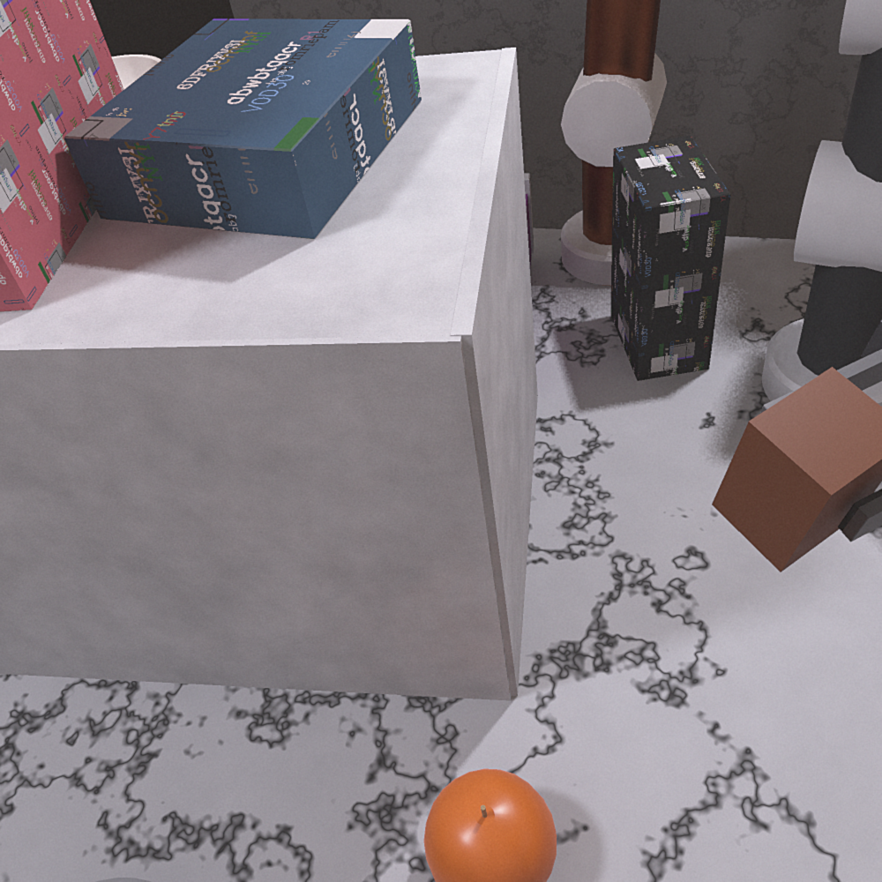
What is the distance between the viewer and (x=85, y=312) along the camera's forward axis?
0.398 meters

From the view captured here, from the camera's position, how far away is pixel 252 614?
20.54 inches

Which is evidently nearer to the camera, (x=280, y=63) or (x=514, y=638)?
(x=280, y=63)

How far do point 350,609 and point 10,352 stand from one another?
22.8 centimetres

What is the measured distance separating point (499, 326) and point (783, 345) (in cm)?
35.8

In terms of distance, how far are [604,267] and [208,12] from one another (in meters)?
3.095

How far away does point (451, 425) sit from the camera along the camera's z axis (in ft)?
1.264

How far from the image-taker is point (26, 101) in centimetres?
40.6

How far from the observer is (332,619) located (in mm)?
515

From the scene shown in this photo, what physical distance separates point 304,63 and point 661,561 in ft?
1.309

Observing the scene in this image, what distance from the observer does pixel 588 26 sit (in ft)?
2.341

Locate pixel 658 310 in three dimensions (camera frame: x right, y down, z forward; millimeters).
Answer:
(175, -105, 700)

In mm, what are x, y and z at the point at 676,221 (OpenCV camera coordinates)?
(174, -162, 644)

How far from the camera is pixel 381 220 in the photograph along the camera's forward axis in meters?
0.422

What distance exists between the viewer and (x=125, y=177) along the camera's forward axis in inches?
16.94

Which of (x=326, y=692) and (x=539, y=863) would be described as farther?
(x=326, y=692)

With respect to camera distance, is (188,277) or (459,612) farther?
(459,612)
